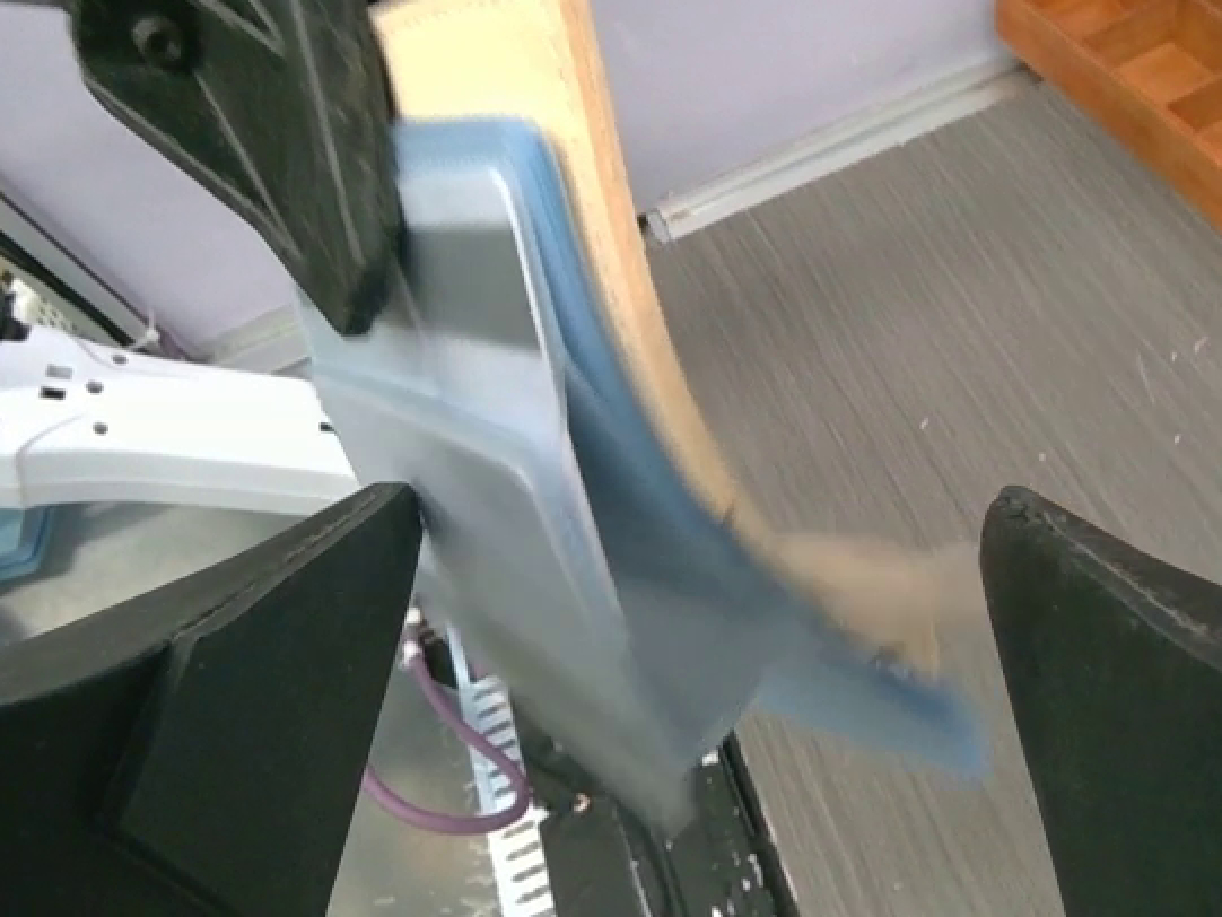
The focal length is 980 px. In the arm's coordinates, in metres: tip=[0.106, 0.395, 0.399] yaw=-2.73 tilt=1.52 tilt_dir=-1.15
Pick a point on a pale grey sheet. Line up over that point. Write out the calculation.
Pale grey sheet: pixel (475, 400)
Spot straight below the gripper: (691, 505)
Offset right in the image: about -0.015 m
Offset up in the image: about -0.010 m (measured in the arm's xy plane; from this camera angle, the point appears above the landing spot)
Image right, in the arm's axes = (cos(yaw), sin(yaw)) = (cos(-2.73), sin(-2.73)) = (-0.916, -0.400)
Image up, in the arm's axes = (-sin(yaw), cos(yaw)) = (0.400, -0.916)
Move = offset right * image right + offset up * image up = -0.015 * (-0.916, -0.400) + (-0.010) * (0.400, -0.916) = (0.010, 0.015) m
Target = tip + move = (0.106, 0.395) + (0.010, 0.015) = (0.116, 0.410) m
Length of the move = sqrt(0.010^2 + 0.015^2) = 0.018 m
Lined up already (within 0.02 m)? 0.018 < 0.02, so yes
